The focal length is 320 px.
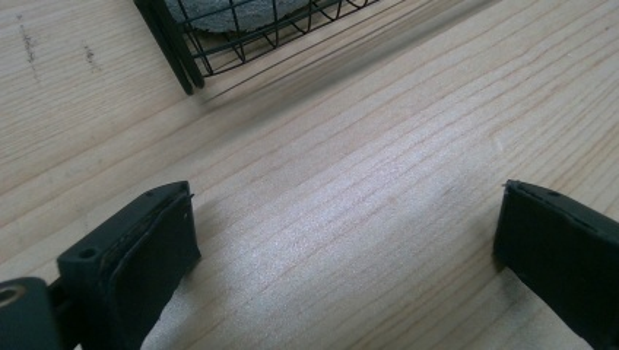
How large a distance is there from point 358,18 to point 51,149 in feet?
0.43

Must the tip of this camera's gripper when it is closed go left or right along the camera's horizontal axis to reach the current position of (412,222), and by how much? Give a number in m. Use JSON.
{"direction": "right", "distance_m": 0.024}

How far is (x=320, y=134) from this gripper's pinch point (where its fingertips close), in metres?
0.02

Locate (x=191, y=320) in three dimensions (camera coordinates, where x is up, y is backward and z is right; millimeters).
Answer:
(-43, -93, -35)

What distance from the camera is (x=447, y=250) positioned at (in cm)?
10.0

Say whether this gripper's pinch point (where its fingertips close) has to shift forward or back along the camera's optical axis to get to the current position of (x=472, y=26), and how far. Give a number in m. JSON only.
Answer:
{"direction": "forward", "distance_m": 0.021}

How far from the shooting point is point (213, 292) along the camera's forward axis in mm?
96

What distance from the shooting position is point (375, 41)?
133 mm

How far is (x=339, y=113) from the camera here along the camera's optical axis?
0.392 ft

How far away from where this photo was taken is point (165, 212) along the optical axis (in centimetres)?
7.2

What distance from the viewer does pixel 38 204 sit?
4.23 inches

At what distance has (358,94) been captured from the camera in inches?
4.83

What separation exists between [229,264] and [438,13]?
0.13 m

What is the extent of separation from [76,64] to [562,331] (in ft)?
0.64

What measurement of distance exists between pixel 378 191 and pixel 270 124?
1.82 inches

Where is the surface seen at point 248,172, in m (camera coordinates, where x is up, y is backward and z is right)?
(0.001, -0.111, -0.021)

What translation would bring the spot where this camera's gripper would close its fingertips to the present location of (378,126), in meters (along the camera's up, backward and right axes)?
(0.026, -0.004, 0.016)

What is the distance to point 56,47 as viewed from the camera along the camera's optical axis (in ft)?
0.44

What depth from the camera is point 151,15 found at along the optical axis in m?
0.08

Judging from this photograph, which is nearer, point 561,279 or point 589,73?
point 561,279

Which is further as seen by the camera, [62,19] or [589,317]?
[62,19]

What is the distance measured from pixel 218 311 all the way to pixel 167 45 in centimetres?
8.0

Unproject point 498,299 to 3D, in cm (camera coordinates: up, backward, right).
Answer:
(-3.7, -9.4, 5.6)

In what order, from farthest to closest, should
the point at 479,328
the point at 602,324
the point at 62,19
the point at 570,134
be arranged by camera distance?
the point at 62,19 > the point at 570,134 > the point at 479,328 > the point at 602,324

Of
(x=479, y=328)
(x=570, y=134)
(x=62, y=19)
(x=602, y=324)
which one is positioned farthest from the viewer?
(x=62, y=19)

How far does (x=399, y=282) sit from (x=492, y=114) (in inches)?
2.85

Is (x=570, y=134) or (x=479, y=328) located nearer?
(x=479, y=328)
